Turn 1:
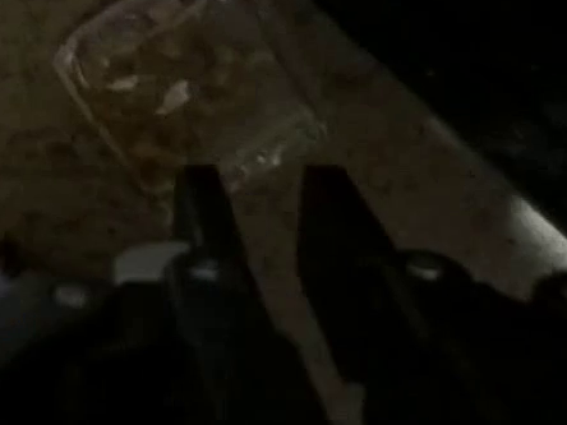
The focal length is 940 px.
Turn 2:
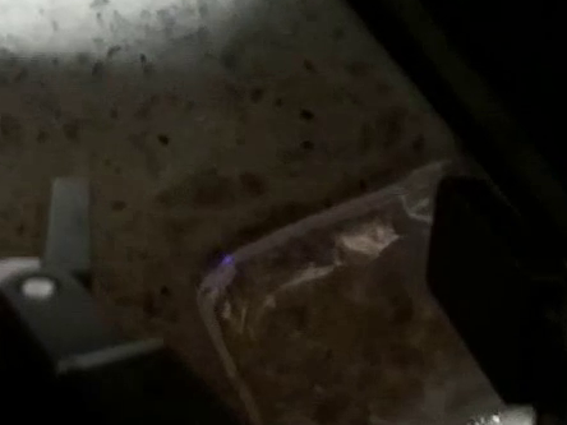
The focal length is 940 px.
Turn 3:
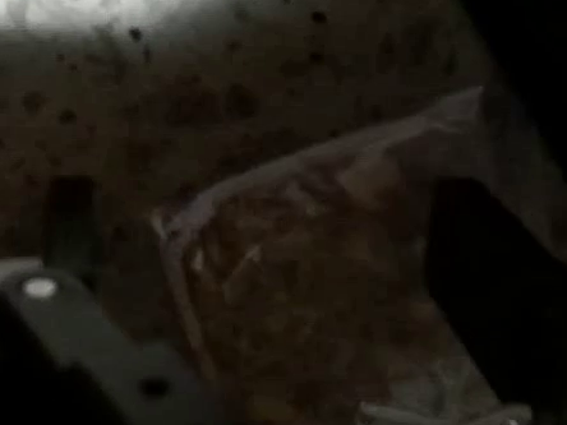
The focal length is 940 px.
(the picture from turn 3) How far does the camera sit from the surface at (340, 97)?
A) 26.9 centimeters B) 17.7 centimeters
B)
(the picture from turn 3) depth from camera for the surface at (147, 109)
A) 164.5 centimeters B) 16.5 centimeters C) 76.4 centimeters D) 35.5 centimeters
B)
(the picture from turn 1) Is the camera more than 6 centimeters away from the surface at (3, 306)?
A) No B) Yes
B)
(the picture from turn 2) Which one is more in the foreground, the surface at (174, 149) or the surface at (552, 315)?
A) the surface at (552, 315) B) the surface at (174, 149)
A)
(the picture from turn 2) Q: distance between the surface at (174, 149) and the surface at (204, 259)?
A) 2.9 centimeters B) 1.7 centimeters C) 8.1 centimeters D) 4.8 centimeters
A)
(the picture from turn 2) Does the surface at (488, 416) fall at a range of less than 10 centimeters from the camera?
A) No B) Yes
A)
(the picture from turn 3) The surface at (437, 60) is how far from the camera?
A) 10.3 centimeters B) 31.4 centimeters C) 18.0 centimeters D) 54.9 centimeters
C)
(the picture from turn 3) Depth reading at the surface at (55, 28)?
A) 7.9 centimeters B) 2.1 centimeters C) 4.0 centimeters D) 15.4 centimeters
D)
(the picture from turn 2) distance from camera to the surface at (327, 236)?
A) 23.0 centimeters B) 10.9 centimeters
A)
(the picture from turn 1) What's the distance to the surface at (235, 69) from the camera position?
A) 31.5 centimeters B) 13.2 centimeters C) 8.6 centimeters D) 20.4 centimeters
A)
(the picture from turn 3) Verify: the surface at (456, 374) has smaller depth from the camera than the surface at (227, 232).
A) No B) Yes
A)
